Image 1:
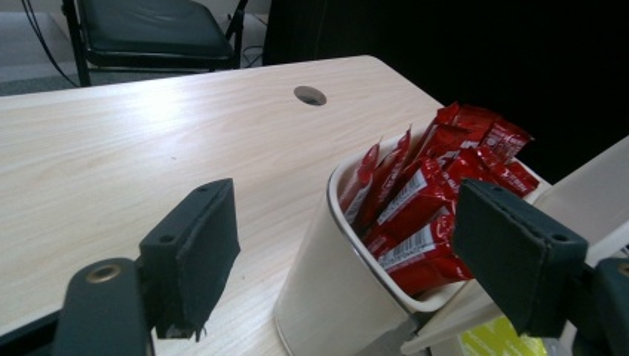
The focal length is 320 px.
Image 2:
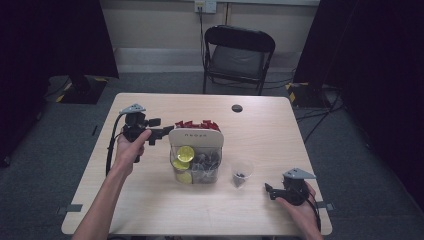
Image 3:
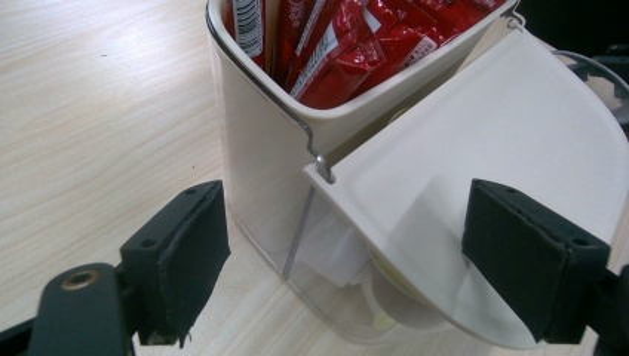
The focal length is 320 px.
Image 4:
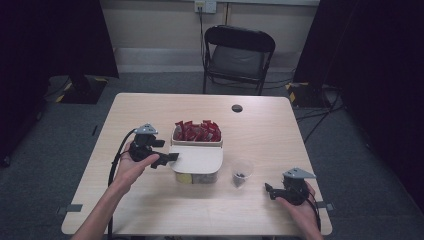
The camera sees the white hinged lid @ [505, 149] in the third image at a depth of 12.6 cm.
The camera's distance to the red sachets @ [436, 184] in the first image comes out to 14.5 cm.
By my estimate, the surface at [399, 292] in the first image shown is 11.9 cm from the camera.
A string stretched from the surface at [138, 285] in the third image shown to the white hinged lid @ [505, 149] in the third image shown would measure 13.1 cm.
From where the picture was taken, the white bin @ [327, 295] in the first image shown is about 15.8 cm away.
